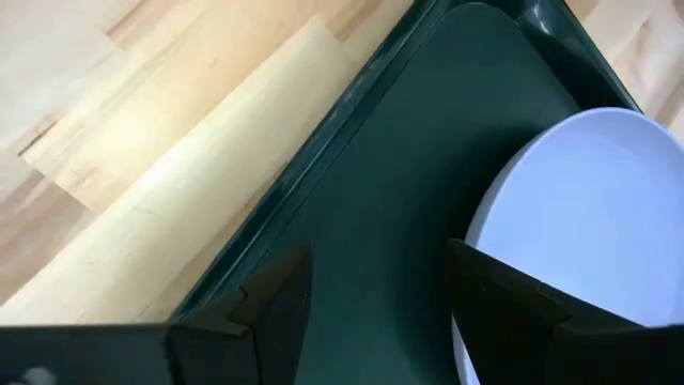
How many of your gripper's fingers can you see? I can see two fingers.
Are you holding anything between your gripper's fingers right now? No, my fingers are open with nothing gripped between them.
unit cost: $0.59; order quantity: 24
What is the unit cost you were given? The unit cost is $0.59.
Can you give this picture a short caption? Open gripper above a plate and tray
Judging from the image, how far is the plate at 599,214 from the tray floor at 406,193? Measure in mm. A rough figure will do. approximately 171 mm
